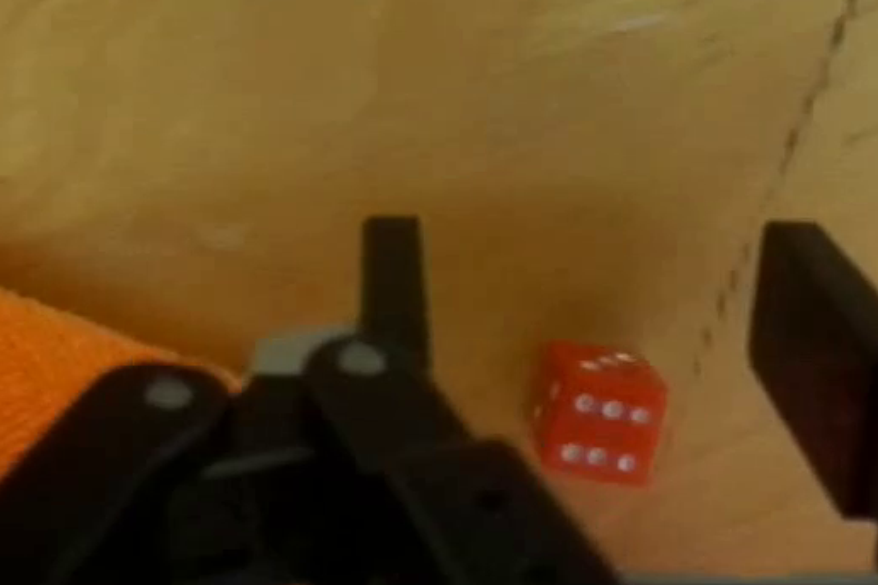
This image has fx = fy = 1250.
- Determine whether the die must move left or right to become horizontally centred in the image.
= left
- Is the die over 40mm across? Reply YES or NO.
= NO
